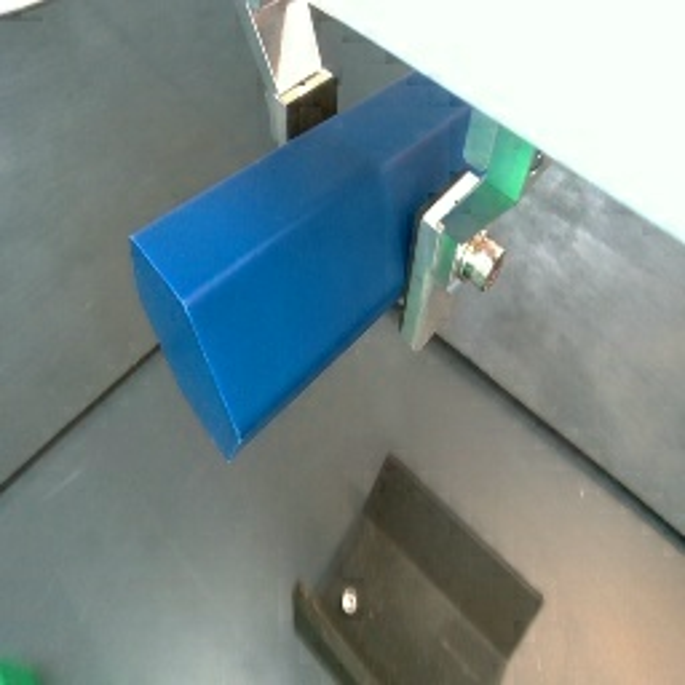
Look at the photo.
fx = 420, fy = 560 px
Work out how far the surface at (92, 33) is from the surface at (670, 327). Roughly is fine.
Around 49 cm.

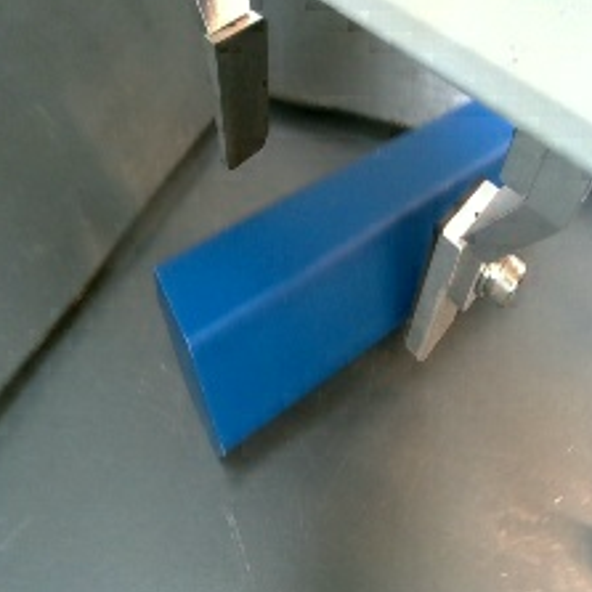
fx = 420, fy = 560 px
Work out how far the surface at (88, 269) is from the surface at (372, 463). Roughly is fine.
Around 13 cm.

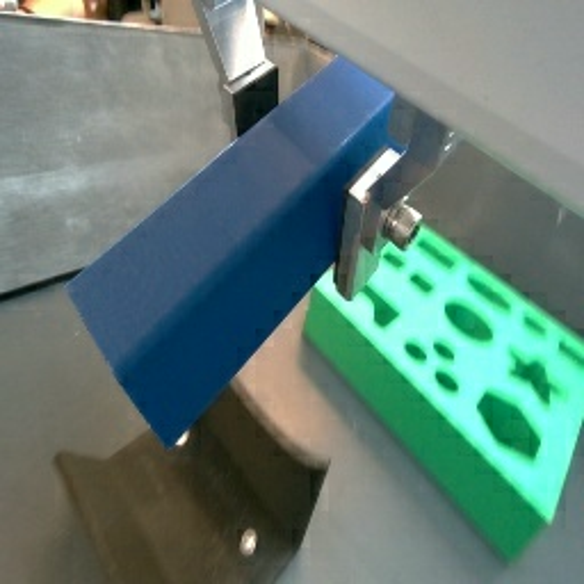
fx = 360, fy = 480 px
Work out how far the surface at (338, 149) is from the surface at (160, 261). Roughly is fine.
Around 7 cm.

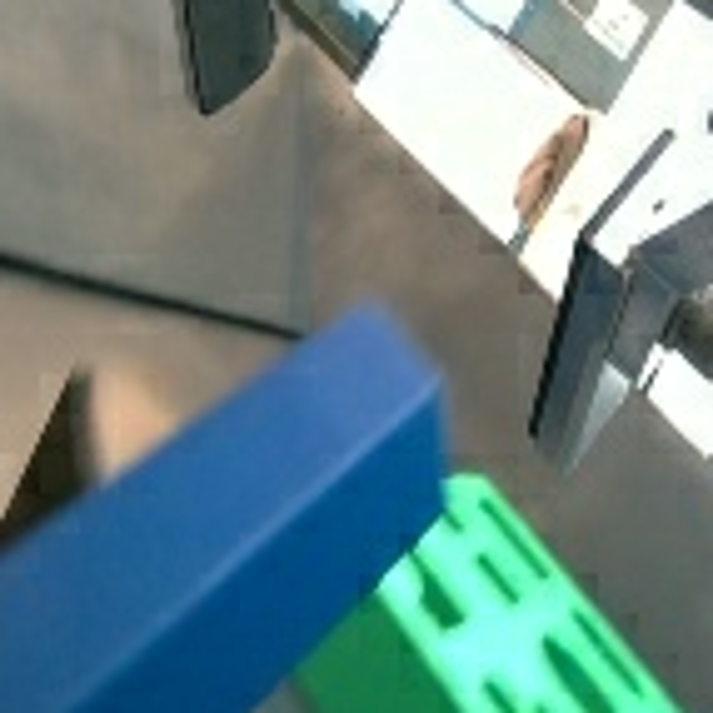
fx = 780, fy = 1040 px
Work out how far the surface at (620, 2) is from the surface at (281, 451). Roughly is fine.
Around 260 cm.

